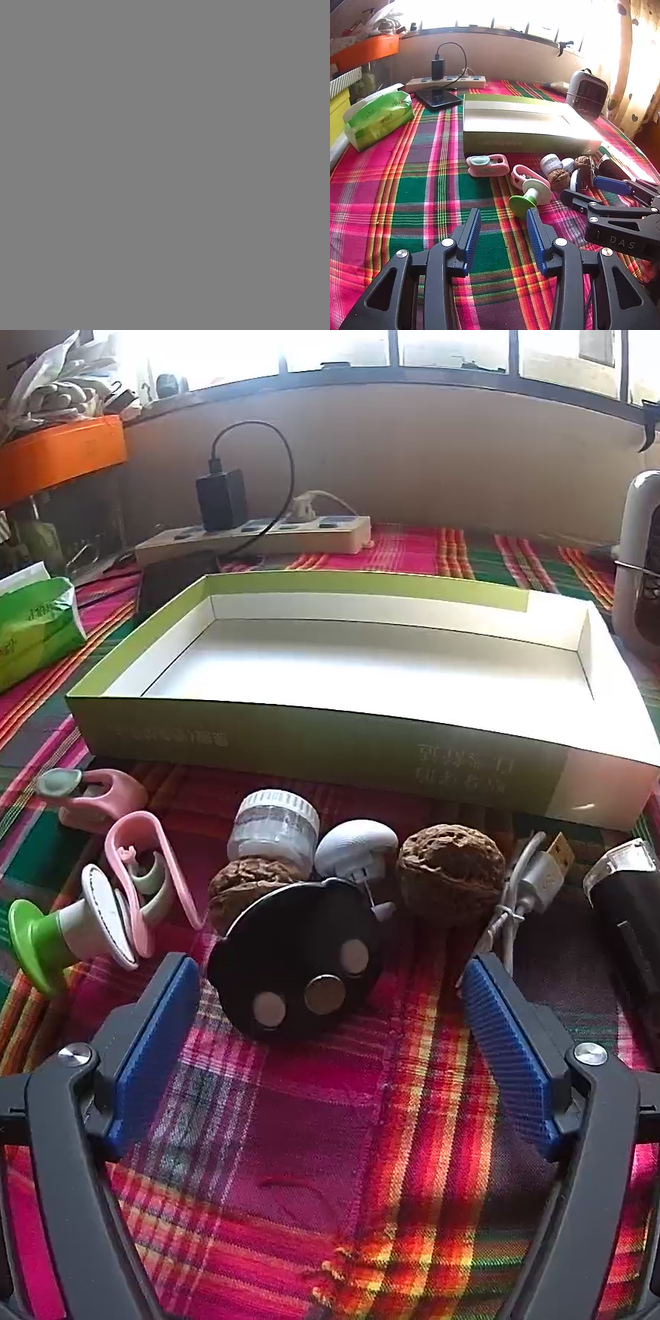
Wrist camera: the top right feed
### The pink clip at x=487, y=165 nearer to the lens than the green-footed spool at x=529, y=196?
no

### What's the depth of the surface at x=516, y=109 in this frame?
Its depth is about 0.328 m.

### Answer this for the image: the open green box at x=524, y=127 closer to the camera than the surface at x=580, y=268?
no

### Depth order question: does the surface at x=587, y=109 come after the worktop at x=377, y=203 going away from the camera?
yes

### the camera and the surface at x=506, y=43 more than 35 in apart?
no

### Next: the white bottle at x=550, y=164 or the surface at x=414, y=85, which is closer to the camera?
Pretty sure it's the white bottle at x=550, y=164.

